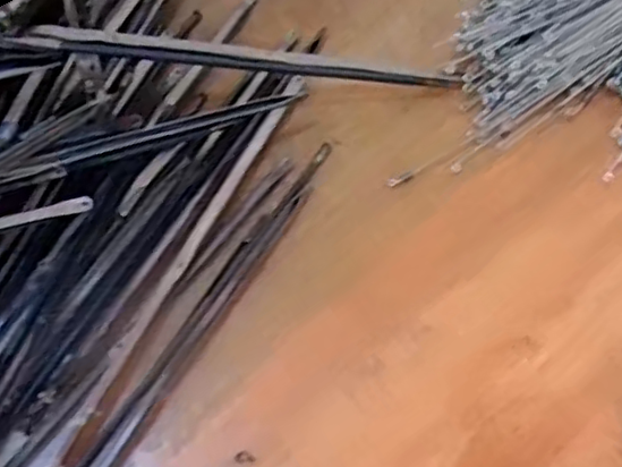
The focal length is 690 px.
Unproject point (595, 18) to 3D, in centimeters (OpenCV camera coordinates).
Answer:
(11.4, -8.6, 28.5)

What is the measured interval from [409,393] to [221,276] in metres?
0.075

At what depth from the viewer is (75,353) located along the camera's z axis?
224mm

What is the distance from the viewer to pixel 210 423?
0.221 metres

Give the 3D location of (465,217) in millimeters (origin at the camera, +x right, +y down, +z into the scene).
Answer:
(56, -6, 256)

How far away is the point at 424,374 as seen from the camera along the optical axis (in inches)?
9.16

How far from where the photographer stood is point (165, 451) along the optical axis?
0.712 ft

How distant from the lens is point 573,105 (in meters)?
0.282

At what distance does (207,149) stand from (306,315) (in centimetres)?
7.3

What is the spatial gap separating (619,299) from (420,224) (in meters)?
0.073

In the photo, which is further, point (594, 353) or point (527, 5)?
point (527, 5)

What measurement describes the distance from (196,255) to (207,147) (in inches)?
1.73

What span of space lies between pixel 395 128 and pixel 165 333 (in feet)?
0.389

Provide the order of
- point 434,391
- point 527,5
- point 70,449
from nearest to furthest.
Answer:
point 70,449, point 434,391, point 527,5

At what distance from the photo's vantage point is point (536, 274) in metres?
0.250

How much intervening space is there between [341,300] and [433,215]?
0.048 metres

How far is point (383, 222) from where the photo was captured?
255 millimetres

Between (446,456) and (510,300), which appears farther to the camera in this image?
(510,300)

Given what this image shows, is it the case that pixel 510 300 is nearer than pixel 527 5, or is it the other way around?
pixel 510 300

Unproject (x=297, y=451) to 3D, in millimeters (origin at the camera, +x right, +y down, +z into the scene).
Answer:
(-4, 69, 221)

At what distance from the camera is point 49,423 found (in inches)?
8.54

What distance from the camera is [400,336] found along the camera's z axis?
237mm

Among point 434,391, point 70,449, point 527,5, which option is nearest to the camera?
point 70,449
